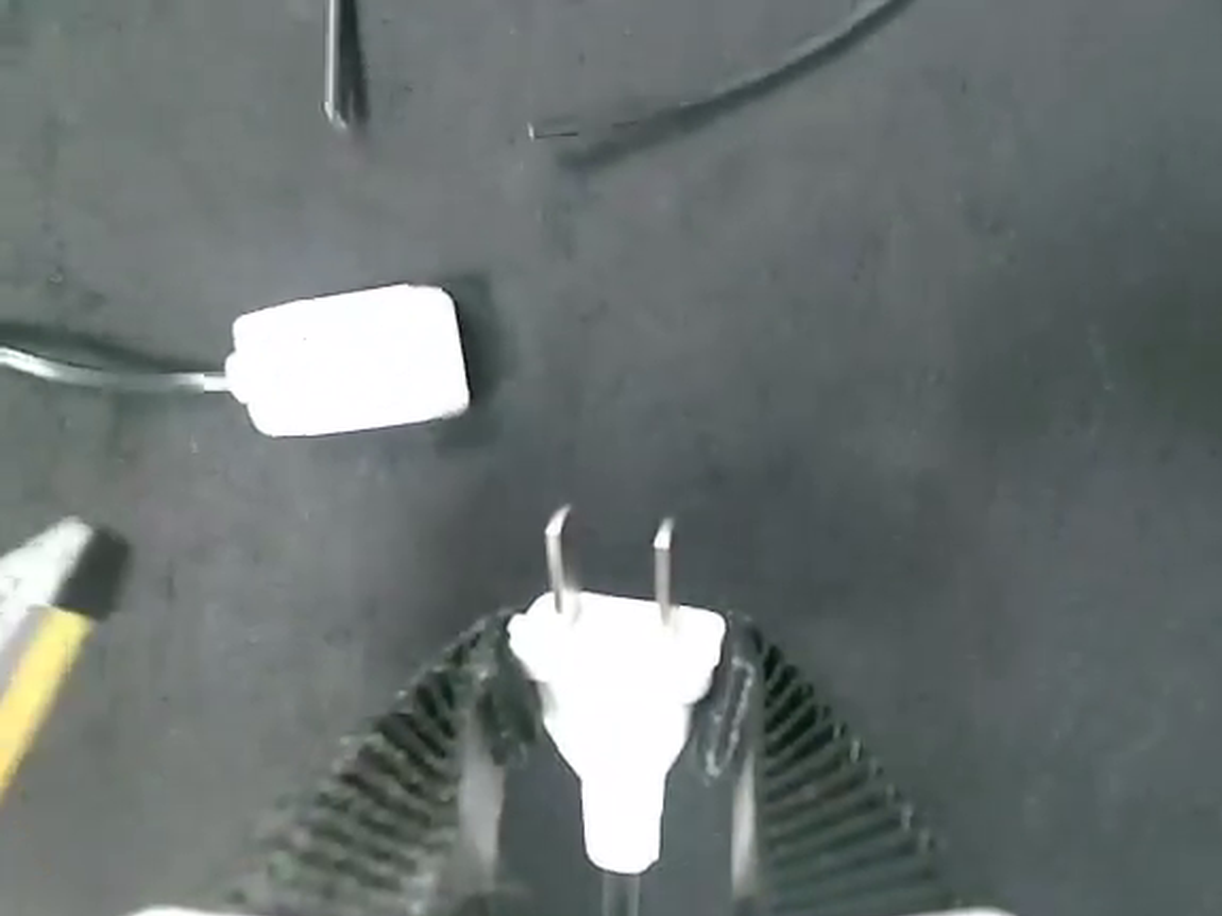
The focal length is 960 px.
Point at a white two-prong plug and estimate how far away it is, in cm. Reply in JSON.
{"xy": [621, 668], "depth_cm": 11.8}
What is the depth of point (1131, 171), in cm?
20.8
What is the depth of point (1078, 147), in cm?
20.8
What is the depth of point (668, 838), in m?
0.262
